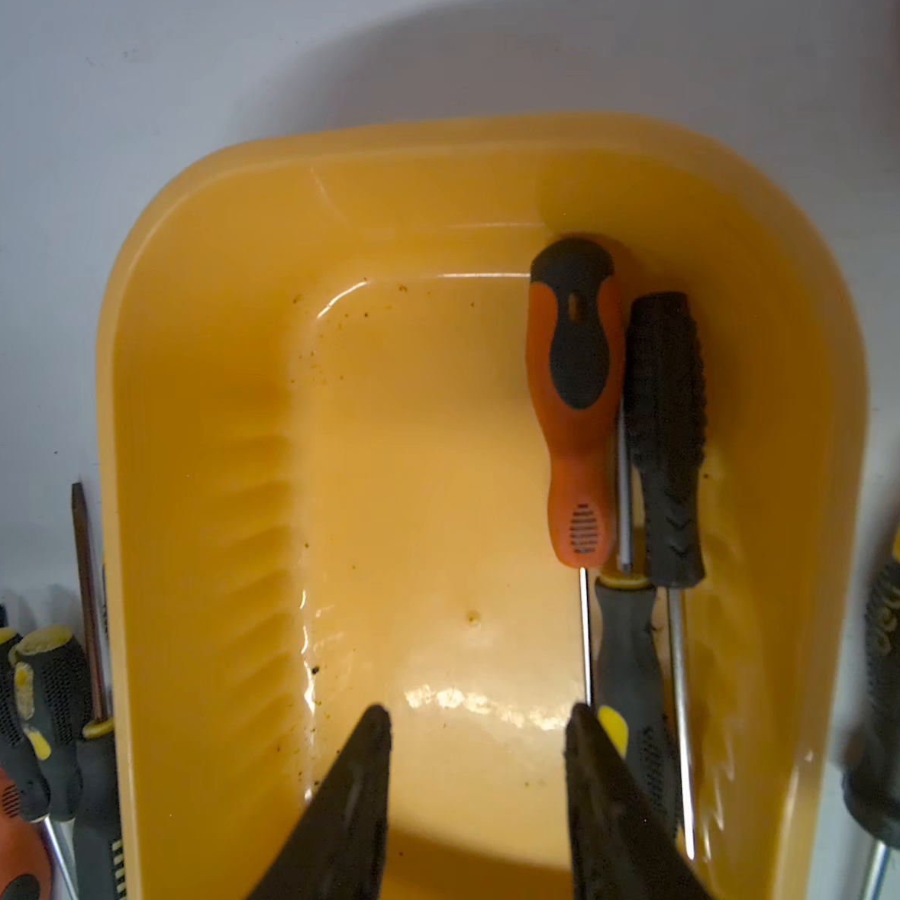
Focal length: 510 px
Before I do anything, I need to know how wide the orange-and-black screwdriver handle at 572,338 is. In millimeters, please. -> Approx. 22 millimetres.
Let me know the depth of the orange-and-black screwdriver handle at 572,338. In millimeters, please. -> Approx. 130 millimetres.
